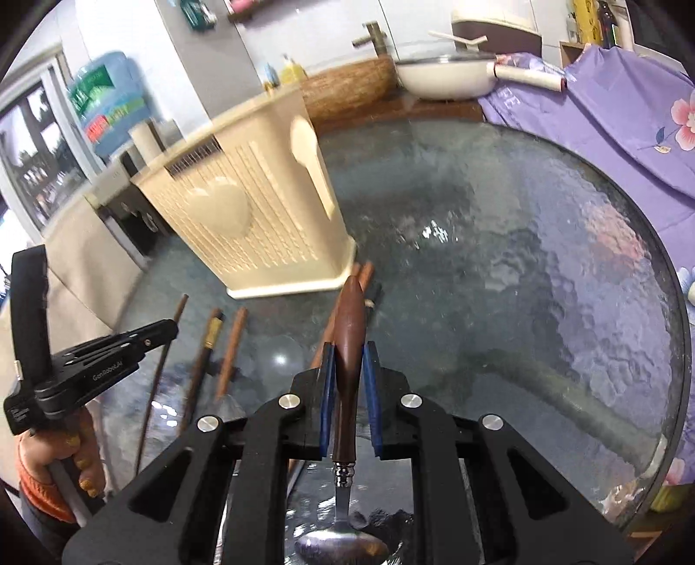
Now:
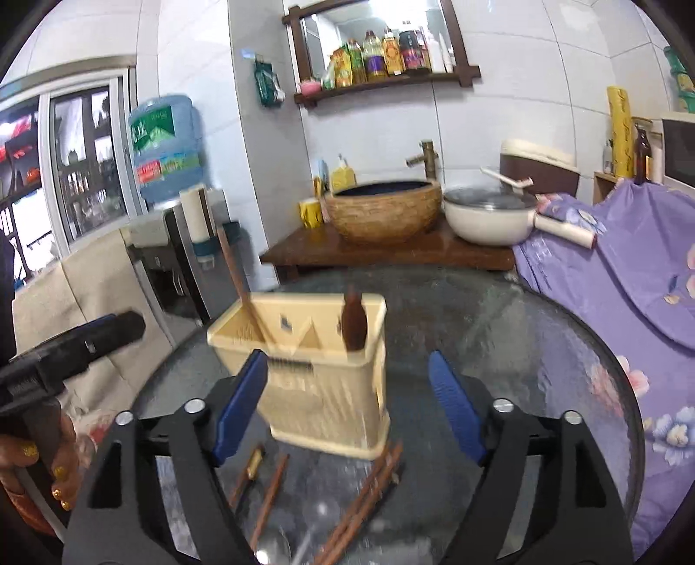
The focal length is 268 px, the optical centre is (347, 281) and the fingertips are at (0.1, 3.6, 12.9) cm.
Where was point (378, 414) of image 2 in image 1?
[328, 219]
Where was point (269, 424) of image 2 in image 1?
[224, 283]
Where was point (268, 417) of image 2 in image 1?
[217, 272]
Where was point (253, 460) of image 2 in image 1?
[211, 327]
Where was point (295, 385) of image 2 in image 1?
[213, 181]
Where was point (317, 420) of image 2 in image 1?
[256, 238]
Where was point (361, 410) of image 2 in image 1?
[287, 187]
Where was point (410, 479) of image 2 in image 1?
[389, 301]
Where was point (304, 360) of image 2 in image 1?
[206, 136]
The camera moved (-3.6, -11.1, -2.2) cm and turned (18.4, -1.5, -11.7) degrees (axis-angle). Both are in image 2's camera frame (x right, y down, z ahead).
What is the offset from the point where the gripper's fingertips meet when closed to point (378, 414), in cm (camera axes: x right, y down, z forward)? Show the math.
Match in image 1: (328, 219)
Lens distortion: too large to triangulate
Estimated depth: about 21.6 cm
Right of the camera: about 2.8 cm
Down from the camera: about 11.9 cm
From the fingertips = (right, down, depth) - fingertips = (2.8, 11.9, 21.6) - (0.1, 3.6, 12.9) = (2.7, 8.3, 8.7) cm
Would the fingertips close on that exact spot? no
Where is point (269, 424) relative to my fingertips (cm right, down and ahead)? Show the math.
Match in image 1: (224, 283)
Lens distortion: too large to triangulate
Estimated depth: about 26.6 cm
Right of the camera: about -8.9 cm
Down from the camera: about 16.4 cm
From the fingertips = (right, down, depth) - fingertips = (-8.9, 16.4, 26.6) - (0.1, 3.6, 12.9) = (-9.0, 12.8, 13.7) cm
Would the fingertips close on that exact spot? no
